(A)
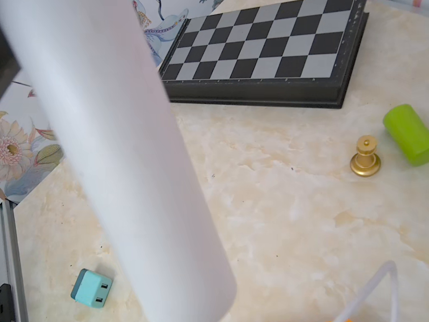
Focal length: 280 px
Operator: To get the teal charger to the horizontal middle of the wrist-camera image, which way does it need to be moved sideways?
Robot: right
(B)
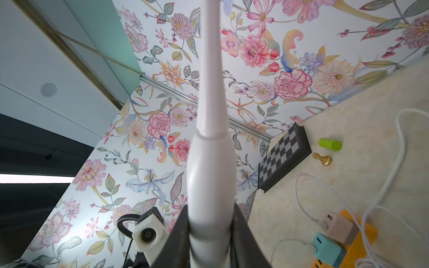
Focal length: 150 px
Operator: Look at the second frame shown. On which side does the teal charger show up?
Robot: right
